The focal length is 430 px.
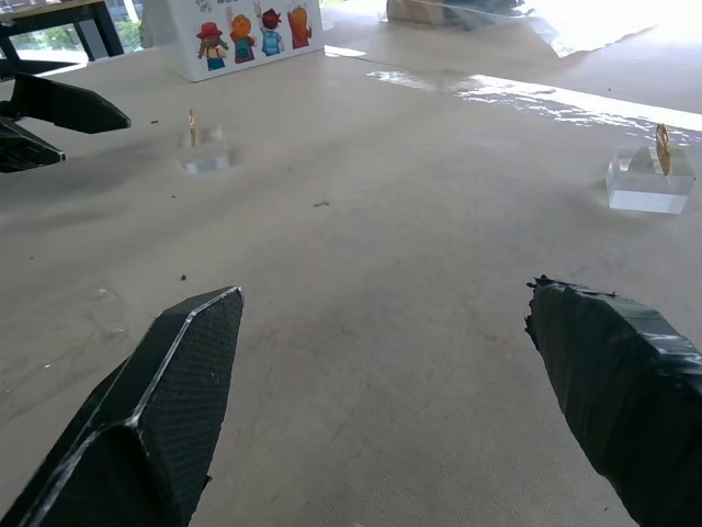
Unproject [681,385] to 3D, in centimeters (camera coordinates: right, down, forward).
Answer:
(4.8, 1.7, 6.0)

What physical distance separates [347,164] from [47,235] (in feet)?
0.610

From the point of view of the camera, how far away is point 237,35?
458 mm

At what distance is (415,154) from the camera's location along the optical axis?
0.939 ft

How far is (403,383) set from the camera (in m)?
0.153

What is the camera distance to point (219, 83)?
18.00 inches

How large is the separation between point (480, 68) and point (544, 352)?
0.378 metres

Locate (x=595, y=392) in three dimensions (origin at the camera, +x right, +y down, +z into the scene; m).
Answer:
(0.044, 0.023, 0.075)

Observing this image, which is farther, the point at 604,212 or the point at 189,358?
the point at 604,212

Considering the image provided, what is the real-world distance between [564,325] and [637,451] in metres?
0.027

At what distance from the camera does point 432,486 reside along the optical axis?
123 millimetres

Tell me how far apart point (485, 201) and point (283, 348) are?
136 mm

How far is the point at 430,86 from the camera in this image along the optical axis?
0.385 m

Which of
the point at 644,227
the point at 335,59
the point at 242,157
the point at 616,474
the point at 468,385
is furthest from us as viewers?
the point at 335,59

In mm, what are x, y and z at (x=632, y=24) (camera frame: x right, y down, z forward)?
(299, -247, 444)

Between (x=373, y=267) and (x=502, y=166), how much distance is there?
0.119 m

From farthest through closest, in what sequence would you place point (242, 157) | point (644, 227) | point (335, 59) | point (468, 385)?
point (335, 59) > point (242, 157) > point (644, 227) > point (468, 385)

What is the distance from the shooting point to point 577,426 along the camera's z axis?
0.268 feet

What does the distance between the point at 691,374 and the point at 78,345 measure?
202 millimetres

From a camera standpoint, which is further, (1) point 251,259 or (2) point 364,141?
(2) point 364,141

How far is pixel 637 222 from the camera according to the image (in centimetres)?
20.8

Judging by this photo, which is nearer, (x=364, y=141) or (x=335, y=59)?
(x=364, y=141)

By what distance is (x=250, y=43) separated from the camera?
18.50 inches
